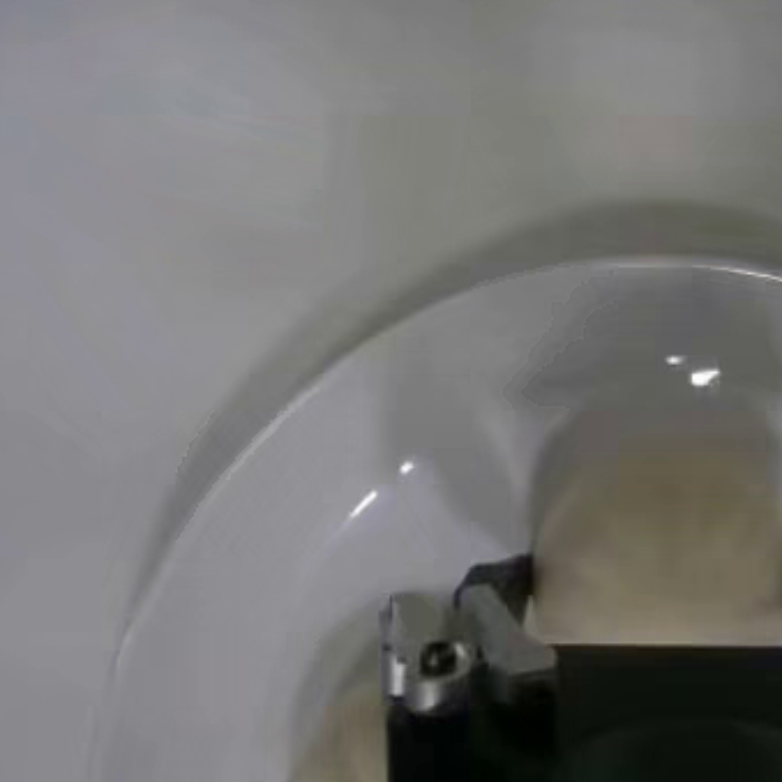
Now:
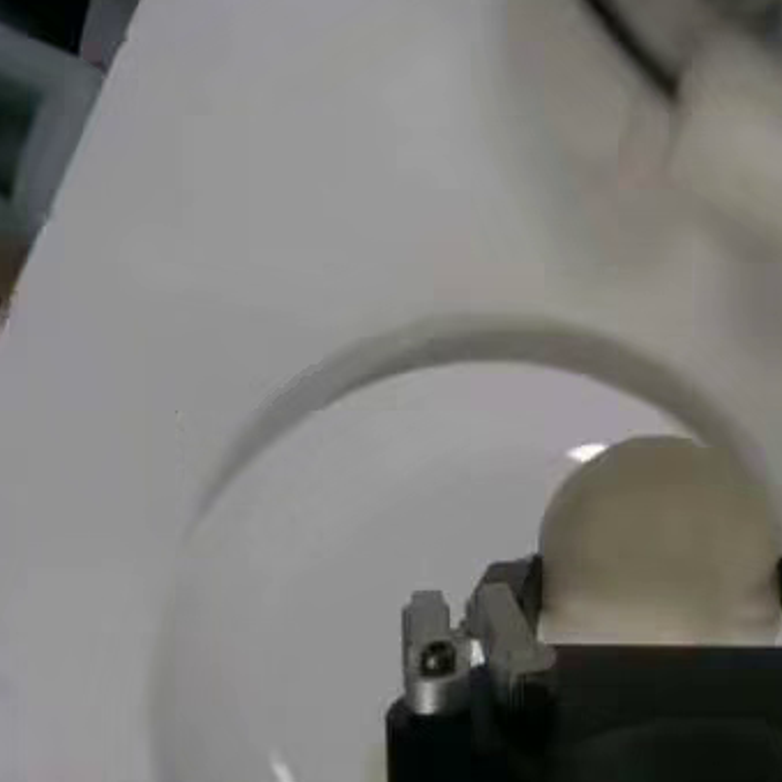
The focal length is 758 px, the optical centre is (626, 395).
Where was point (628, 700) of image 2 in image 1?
on the gripper
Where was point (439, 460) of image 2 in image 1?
[457, 486]
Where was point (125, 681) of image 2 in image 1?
out of view
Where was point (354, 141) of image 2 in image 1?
[127, 50]
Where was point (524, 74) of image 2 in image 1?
out of view
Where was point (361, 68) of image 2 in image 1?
out of view
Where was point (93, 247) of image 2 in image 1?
out of view
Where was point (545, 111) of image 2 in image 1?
out of view
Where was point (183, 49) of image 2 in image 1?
out of view
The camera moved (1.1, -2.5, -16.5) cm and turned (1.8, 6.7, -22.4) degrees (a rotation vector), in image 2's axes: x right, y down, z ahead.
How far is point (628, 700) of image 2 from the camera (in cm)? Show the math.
In image 1: it moves with the camera, so can't triangulate
Depth ~ 14.8 cm
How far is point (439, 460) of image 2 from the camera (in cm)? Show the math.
In image 1: (457, 486)
Lens distortion: small
Without the rotation = (457, 486) rotated by (-1.8, -6.7, 22.4) degrees = (335, 422)
Disparity in x = 335 - 439 = -104 px
Pixels from centre = 335 - 626 = -291 px
Depth = (focal length * move right - pixels from centre * move ahead) / disparity = (758 * 1.1 - (-291) * (-16.5)) / (-104) = (833.8 - 4801.5) / (-104) = -3967.7 / (-104) = 38.2 cm
